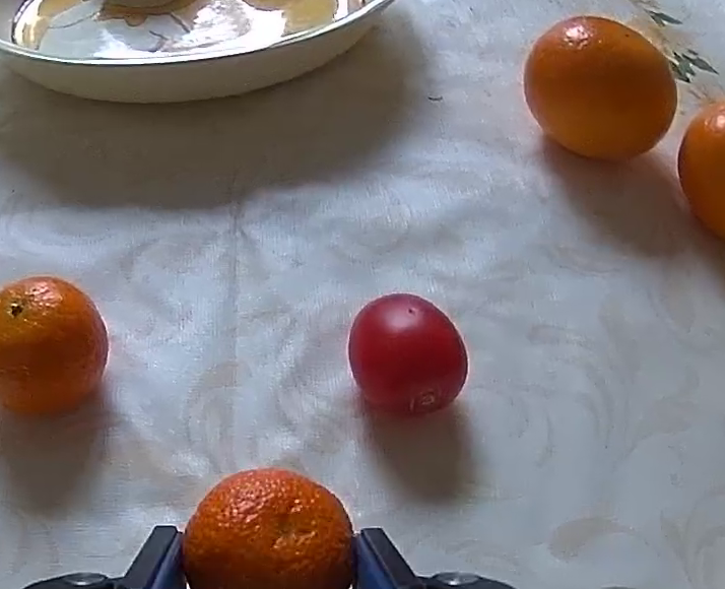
1. please estimate depth for point 531,334
I need it in millimeters.
About 219 mm.
2. Range to point 62,423 (millimeters)?
About 186 mm.
3. How far is it from point 11,234 over to point 531,334 (millimeters)?
About 167 mm.
4. What's the extra depth of point 417,138 beyond point 11,234 (millimeters)?
About 43 mm.
5. What's the length of the vector from point 3,139 to point 62,423 (millimeters)?
About 132 mm.
